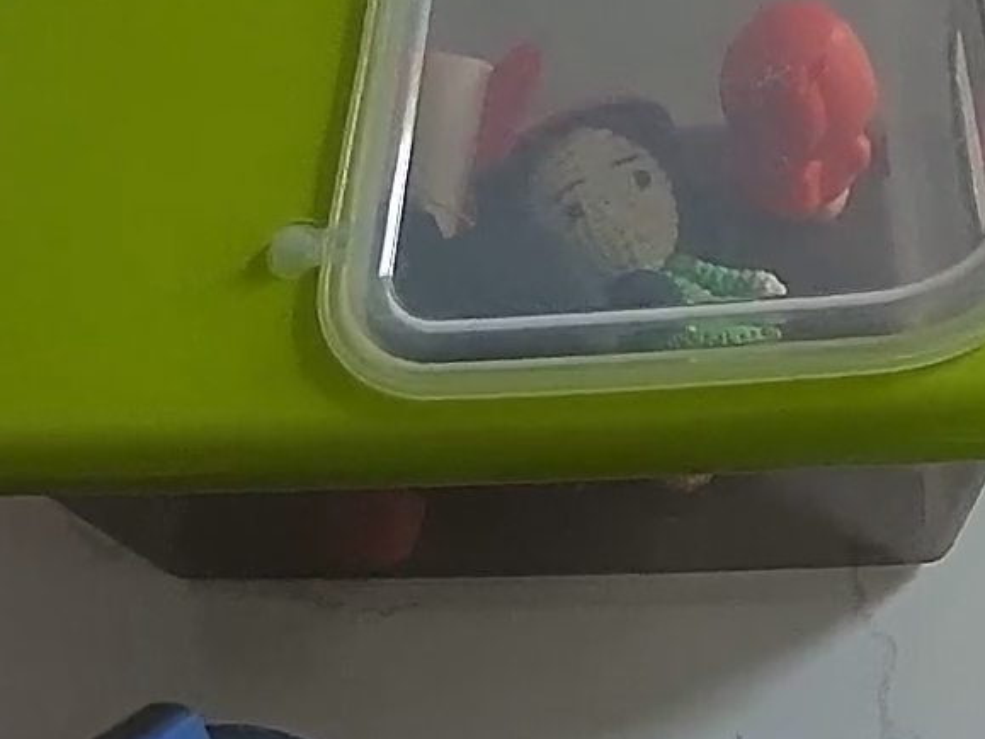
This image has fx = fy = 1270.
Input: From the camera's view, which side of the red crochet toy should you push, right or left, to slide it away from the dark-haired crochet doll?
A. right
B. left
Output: B.
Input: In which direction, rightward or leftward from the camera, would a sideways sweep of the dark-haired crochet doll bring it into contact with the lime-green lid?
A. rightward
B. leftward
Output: B.
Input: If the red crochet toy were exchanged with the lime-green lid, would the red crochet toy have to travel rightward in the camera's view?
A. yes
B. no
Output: B.
